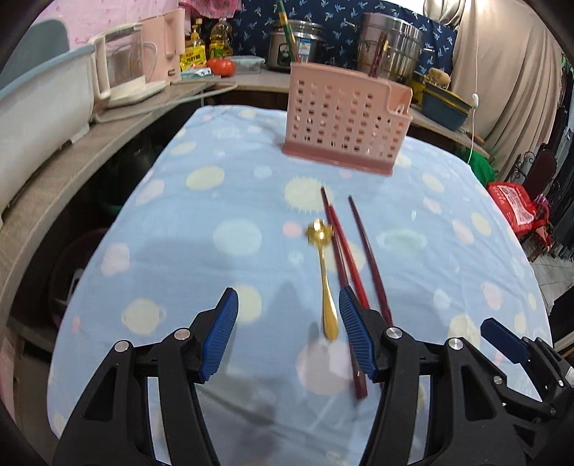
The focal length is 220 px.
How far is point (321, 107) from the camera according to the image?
0.27 m

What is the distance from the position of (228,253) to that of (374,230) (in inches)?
6.41

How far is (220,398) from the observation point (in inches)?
4.71

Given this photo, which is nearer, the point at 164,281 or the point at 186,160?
the point at 164,281

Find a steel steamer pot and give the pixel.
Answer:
(391, 47)

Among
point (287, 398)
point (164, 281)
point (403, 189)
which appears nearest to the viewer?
point (287, 398)

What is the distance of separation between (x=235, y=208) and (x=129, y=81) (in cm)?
47.3

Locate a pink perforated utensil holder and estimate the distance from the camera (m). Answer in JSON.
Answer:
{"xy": [343, 118], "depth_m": 0.275}

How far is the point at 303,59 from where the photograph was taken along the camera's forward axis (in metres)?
0.71

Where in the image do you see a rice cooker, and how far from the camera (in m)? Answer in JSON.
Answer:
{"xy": [277, 46], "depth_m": 0.669}

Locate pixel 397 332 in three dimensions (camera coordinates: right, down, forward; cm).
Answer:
(4.3, 3.9, 7.2)

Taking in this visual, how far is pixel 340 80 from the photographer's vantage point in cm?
23.4

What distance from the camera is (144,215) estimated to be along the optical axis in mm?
225

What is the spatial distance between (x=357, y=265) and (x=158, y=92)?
1.977 feet

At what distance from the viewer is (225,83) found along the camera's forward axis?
572 millimetres

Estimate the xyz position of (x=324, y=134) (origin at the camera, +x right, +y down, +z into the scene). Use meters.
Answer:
(0.055, -0.145, 0.300)

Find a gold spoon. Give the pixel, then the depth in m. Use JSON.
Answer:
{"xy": [325, 272], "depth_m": 0.200}

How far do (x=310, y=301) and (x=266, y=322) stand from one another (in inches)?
1.63

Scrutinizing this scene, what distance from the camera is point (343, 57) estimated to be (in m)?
0.91

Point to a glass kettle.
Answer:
(122, 79)

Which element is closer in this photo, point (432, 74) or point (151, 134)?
point (151, 134)

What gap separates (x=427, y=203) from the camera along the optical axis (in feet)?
0.96

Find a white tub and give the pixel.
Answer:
(40, 118)
